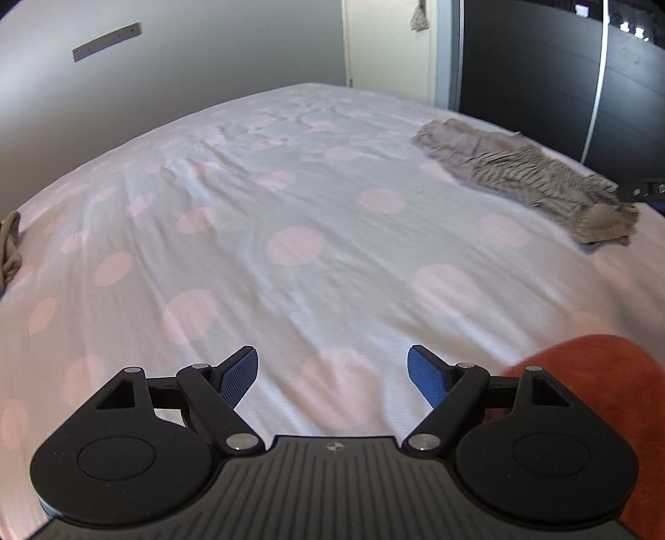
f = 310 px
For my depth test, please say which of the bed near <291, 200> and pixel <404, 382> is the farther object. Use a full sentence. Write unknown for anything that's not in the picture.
Seen from the camera, of the bed near <291, 200> and pixel <404, 382> the further one is the bed near <291, 200>.
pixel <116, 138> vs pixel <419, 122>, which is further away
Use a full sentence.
Out of pixel <116, 138> and pixel <419, 122>, the one further from the camera is pixel <116, 138>.
